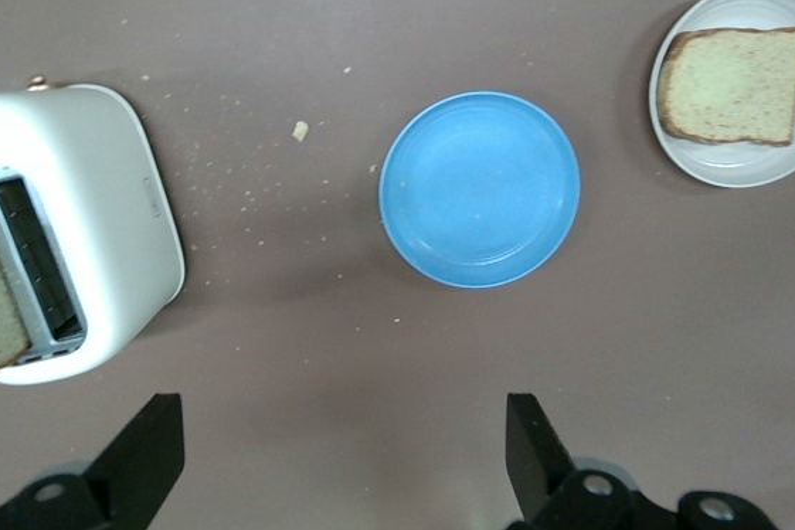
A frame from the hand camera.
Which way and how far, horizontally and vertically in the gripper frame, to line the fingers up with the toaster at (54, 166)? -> Move 22.4 cm left and 6.4 cm up.
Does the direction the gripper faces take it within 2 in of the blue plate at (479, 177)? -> no
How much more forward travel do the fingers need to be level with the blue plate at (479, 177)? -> 39.8 cm or so.
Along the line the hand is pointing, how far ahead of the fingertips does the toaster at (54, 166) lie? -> Around 23.2 cm to go.
